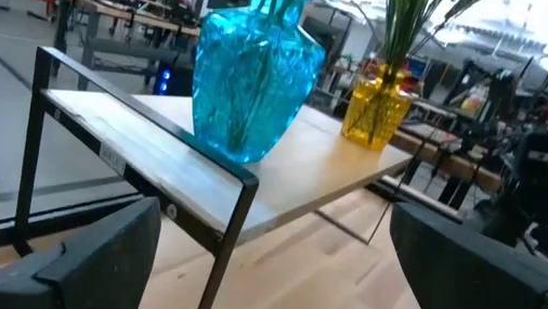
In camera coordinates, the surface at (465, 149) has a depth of 104.6 cm.
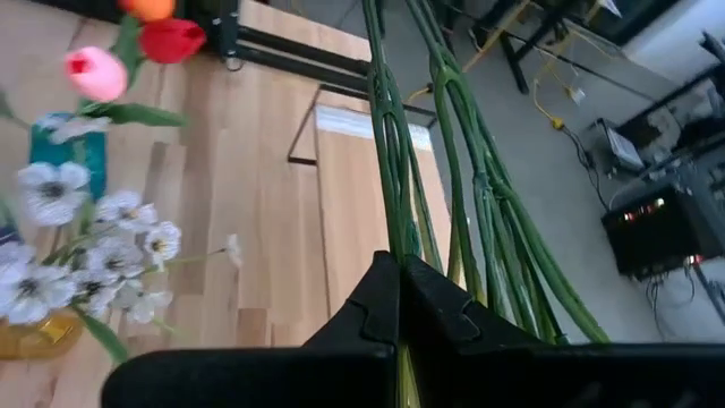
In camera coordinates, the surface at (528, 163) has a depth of 253.7 cm.
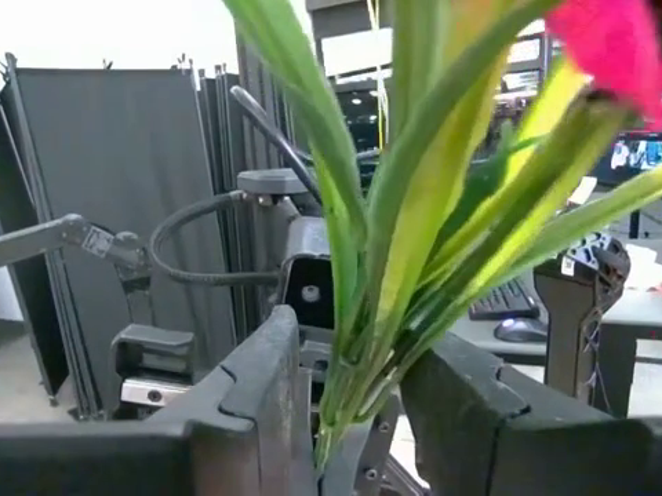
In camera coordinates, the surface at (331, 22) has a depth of 344.5 cm.
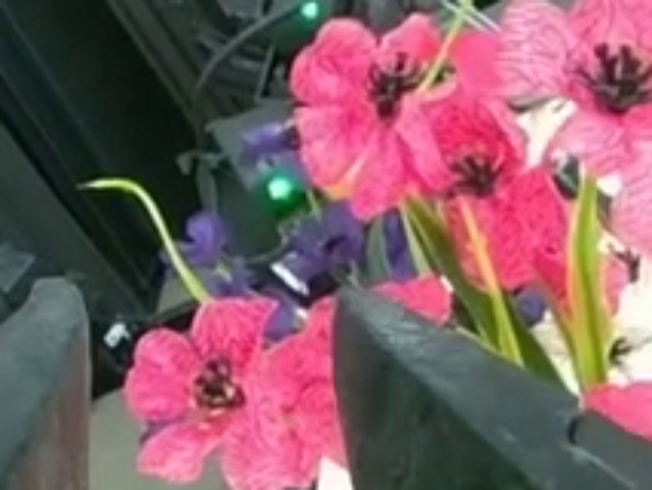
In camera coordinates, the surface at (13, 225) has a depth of 277.3 cm.
